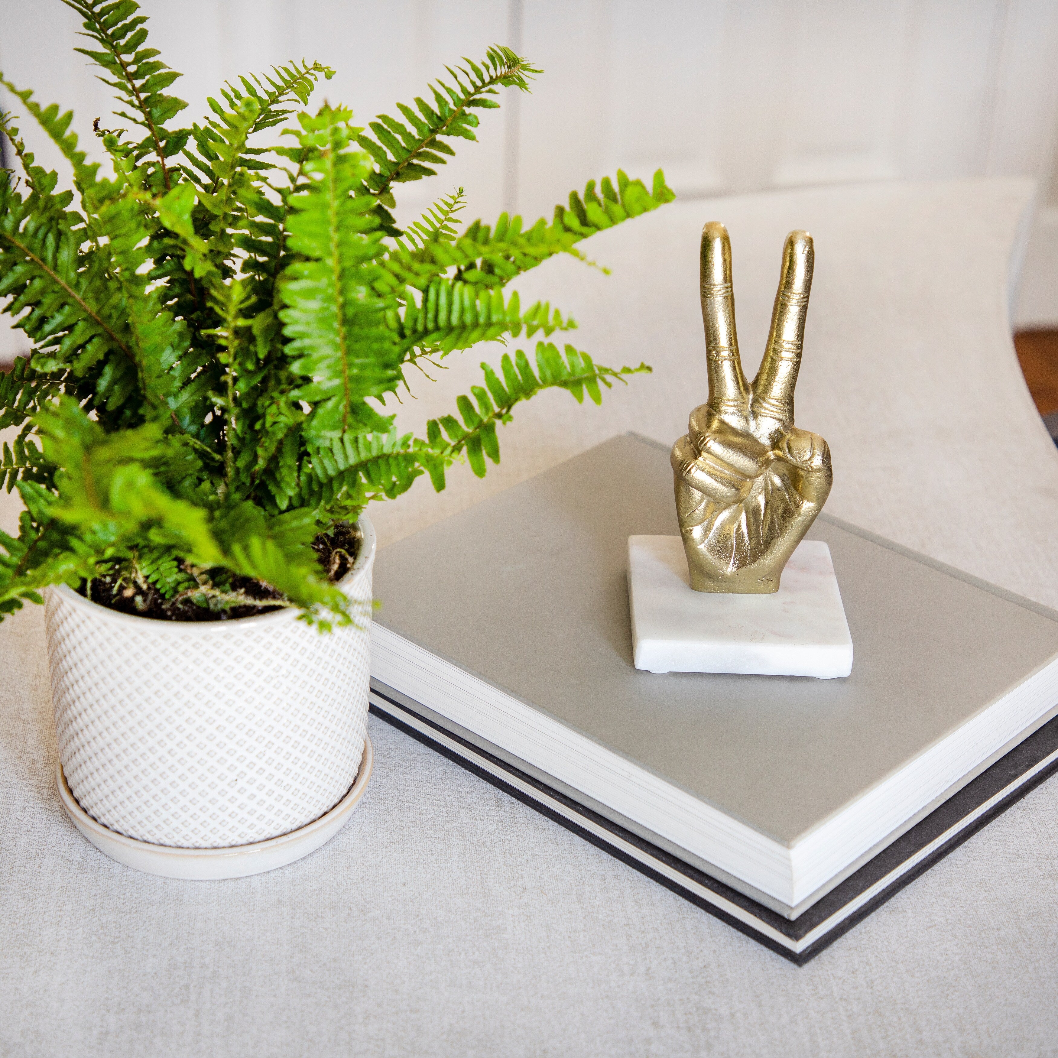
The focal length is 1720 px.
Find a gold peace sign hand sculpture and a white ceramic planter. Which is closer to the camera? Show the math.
Gold peace sign hand sculpture: pixel (748, 437), depth ≈ 83.5 cm
White ceramic planter: pixel (211, 716), depth ≈ 72.4 cm
Comparison: 72.4 < 83.5
Closer to the camera: white ceramic planter
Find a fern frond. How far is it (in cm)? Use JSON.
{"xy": [336, 283], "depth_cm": 66.0}
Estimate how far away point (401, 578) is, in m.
0.915
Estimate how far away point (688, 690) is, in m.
0.833
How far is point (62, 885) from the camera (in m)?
0.787
